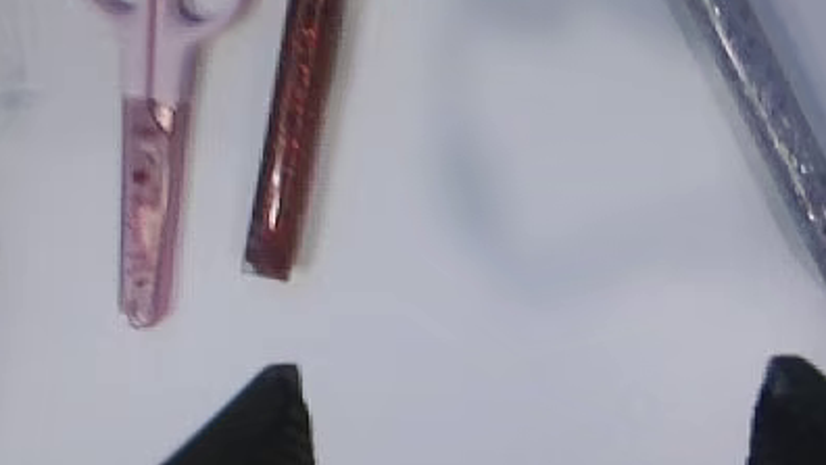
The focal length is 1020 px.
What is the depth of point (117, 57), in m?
0.304
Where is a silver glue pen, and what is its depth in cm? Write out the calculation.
Position in the image: (718, 5)
Edge pixels: (733, 91), (780, 68)
Size in the image = √((780 - 733)² + (91 - 68)²) = 52 px
True size ≈ 1.3 cm
Distance from the camera = focal length · true size / size in the image = 1020 · 1.3 / 52 = 25.5 cm
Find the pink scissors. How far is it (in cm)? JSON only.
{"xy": [161, 32], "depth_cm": 29.3}
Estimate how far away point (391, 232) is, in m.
0.296
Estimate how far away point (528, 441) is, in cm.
29.8
